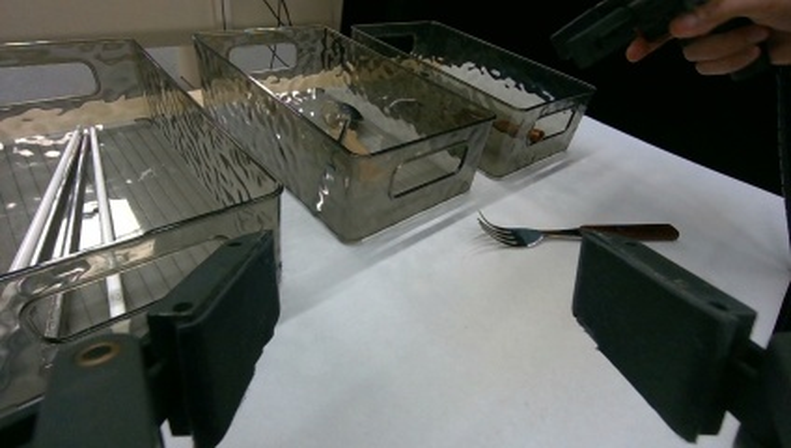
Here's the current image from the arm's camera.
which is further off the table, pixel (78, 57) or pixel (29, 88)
It's pixel (78, 57).
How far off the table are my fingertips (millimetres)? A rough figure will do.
The tips are 131 mm up.
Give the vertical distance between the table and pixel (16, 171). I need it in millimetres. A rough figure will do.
Its height is 0 mm.
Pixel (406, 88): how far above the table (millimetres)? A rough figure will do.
It's 58 mm up.
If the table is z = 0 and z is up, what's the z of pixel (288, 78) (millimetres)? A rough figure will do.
Its height is 18 mm.
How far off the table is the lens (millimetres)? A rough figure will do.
The camera is at 206 mm.
